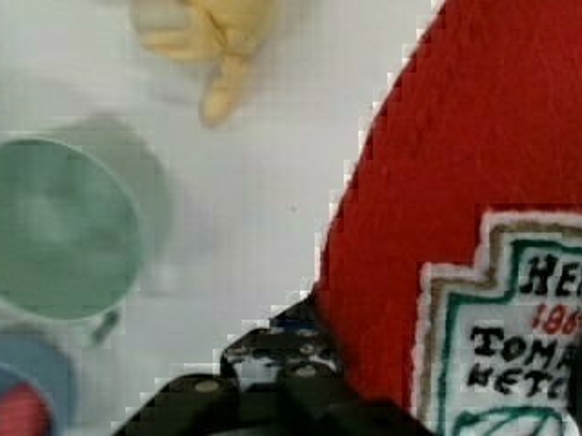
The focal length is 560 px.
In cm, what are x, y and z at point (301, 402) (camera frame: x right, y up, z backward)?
(0.2, -3.2, -9.7)

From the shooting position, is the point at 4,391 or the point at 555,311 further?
the point at 4,391

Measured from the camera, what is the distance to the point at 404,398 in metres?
0.116

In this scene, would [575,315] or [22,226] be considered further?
[22,226]

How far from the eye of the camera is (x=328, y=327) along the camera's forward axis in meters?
0.131

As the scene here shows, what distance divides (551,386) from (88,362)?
1.106ft

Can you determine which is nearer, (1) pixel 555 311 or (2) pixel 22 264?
(1) pixel 555 311

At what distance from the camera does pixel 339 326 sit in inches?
4.93

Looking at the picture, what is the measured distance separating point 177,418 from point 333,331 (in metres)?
0.045

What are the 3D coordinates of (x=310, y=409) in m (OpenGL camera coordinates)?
(0.003, -0.032, -0.093)

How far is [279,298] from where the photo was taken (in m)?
0.385

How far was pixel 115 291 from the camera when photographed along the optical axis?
1.237 ft

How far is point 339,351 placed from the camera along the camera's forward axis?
120mm

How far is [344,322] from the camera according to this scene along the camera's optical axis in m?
0.124

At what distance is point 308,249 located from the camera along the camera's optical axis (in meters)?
0.388

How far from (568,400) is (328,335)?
0.055 metres

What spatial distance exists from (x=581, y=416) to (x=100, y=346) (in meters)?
0.331

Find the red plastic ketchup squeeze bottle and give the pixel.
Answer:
[502,182]
